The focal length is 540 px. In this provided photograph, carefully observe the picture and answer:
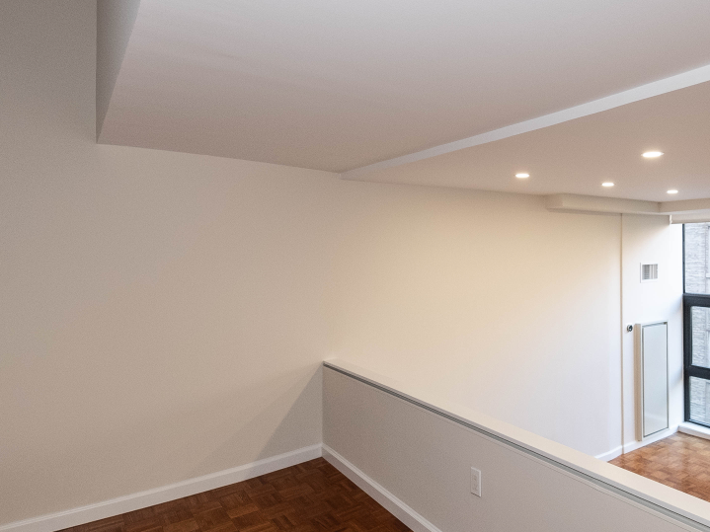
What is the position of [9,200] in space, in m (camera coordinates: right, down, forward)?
(-1.69, -0.35, 3.34)

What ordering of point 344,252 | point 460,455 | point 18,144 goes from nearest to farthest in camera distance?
point 460,455, point 18,144, point 344,252

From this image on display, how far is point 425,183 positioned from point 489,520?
2.51 metres

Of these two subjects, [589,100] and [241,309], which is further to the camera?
[241,309]

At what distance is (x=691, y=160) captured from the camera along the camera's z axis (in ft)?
8.47

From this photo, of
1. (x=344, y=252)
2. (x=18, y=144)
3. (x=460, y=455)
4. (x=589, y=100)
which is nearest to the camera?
(x=589, y=100)

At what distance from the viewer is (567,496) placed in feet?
6.46

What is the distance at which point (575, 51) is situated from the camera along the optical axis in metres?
1.38

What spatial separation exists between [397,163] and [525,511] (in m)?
2.05

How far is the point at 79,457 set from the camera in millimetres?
3521

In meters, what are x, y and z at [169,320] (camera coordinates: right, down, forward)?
(-1.04, 0.32, 3.66)

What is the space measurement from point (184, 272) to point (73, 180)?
75 centimetres

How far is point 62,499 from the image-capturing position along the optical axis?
3.51 meters

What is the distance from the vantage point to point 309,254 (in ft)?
13.1

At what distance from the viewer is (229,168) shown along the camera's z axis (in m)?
3.75

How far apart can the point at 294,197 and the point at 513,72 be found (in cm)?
249

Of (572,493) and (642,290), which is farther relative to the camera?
(642,290)

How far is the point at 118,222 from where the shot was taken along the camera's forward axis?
11.6ft

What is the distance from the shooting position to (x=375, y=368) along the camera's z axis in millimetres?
4191

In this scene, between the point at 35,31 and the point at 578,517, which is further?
the point at 35,31

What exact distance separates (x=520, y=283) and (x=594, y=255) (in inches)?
42.5

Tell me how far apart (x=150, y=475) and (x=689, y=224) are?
231 inches

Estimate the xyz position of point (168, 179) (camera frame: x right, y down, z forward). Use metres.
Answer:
(-1.04, -0.53, 3.63)
